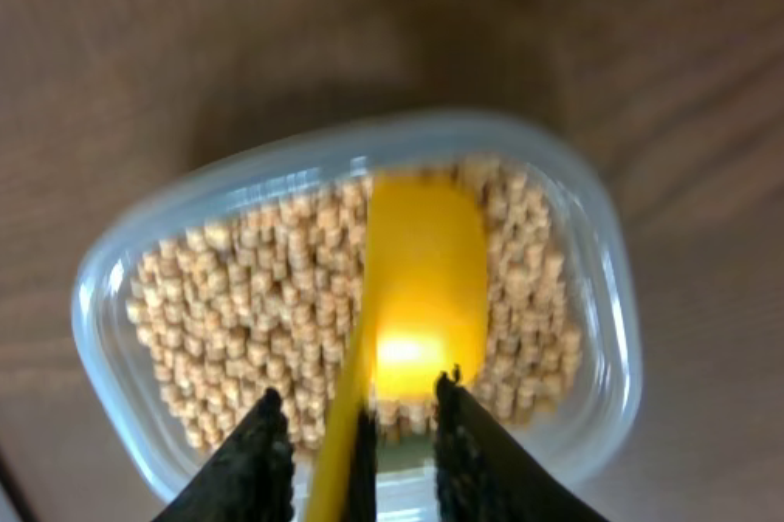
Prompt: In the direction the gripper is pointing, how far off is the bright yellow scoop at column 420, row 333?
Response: 37 millimetres in the pointing direction.

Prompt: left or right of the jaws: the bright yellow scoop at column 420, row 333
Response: Easy: right.

